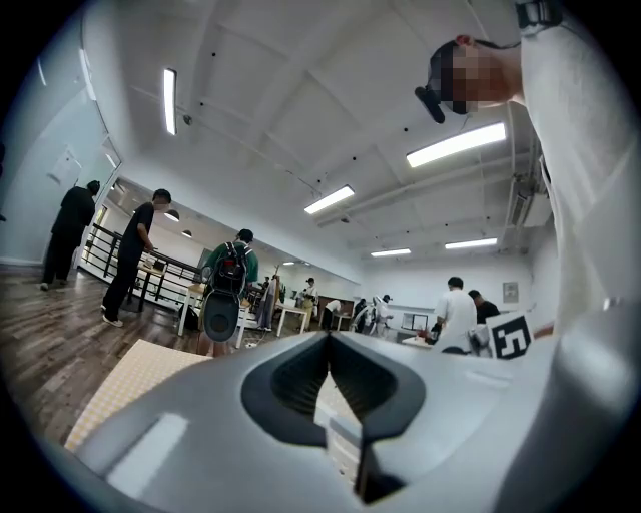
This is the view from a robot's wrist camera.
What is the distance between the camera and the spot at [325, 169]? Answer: 286.7 centimeters.
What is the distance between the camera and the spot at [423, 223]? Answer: 330.2 centimeters.
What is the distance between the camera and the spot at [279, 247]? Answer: 381.8 centimeters.
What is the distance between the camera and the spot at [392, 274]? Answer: 482.0 centimeters.
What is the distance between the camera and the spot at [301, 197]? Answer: 380.6 centimeters.
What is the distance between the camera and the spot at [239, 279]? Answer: 135.6 centimeters.
